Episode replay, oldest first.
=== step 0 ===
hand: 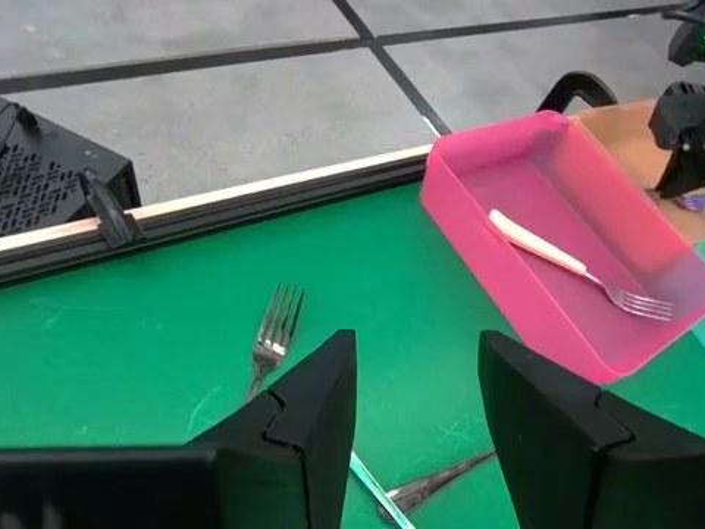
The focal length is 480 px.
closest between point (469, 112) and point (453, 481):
point (453, 481)
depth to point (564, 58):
2429 mm
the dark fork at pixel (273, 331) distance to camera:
364 mm
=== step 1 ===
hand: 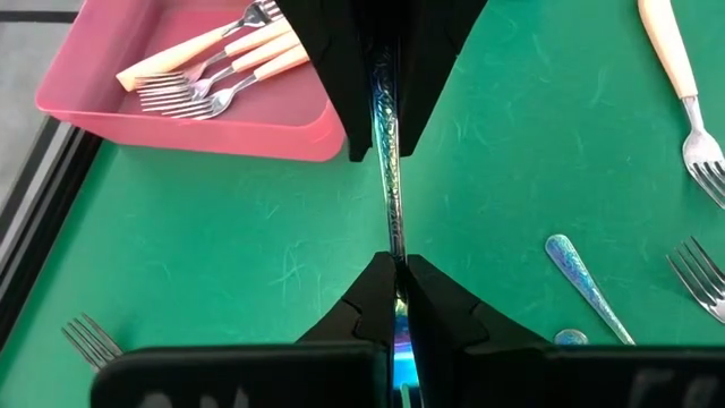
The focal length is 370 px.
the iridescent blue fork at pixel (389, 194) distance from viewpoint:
106 mm
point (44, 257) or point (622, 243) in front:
point (622, 243)
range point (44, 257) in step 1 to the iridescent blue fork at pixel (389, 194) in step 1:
370 mm
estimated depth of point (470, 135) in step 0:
454 mm
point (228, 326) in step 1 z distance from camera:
277 mm
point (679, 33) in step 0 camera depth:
437 mm
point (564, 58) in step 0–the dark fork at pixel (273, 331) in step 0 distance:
2628 mm
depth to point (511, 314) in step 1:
246 mm
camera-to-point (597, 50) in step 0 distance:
2552 mm
